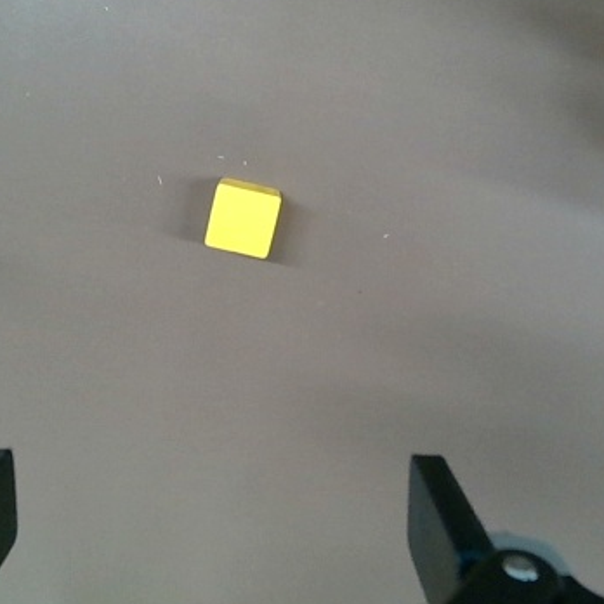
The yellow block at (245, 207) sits 0.51 metres from the camera.
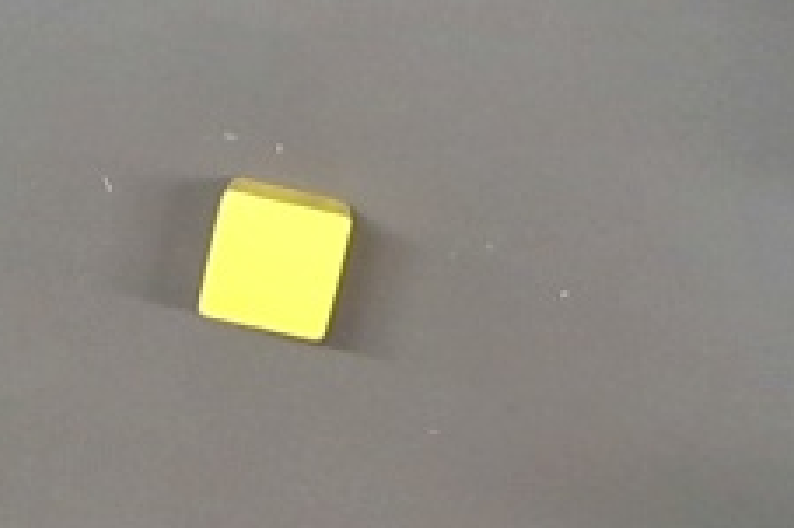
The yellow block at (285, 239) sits 0.51 metres from the camera.
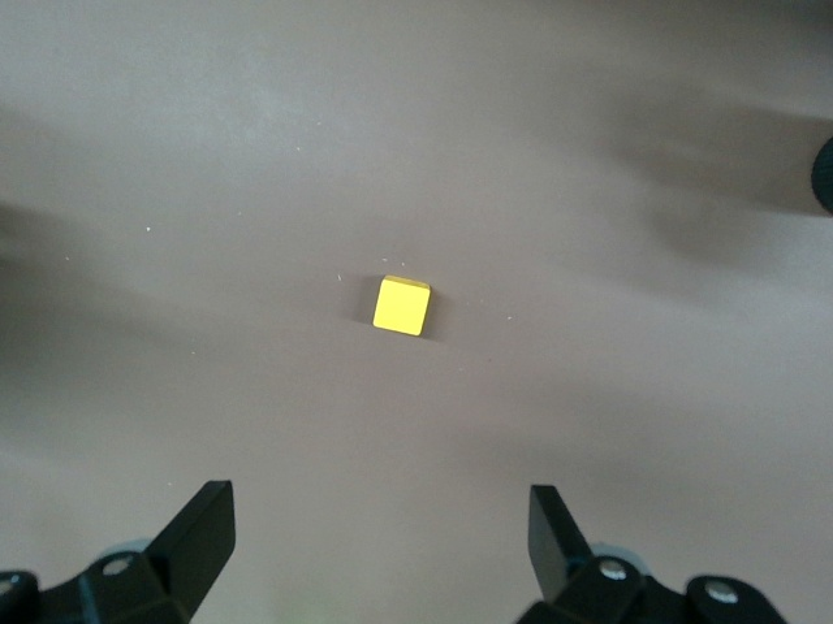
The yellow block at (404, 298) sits 0.51 metres from the camera.
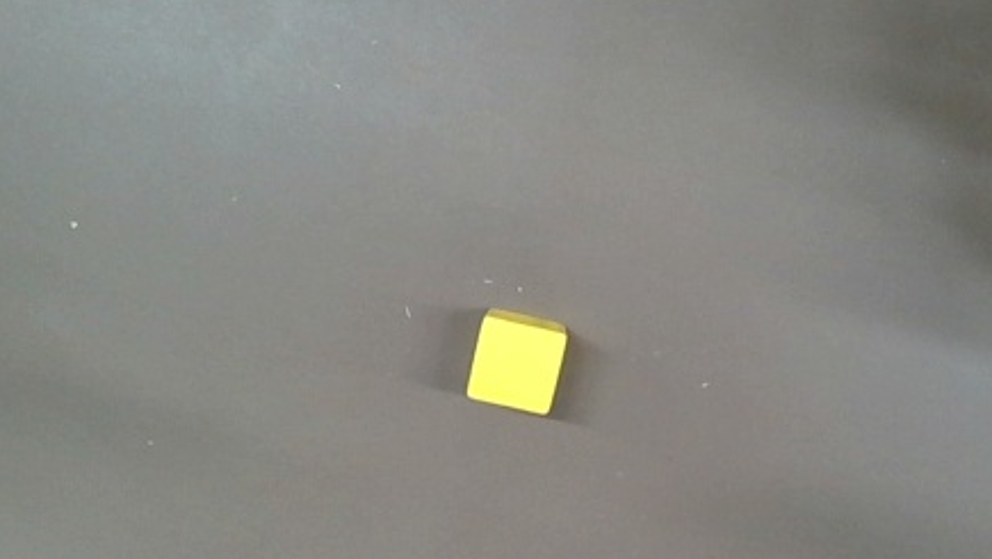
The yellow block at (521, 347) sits 0.51 metres from the camera.
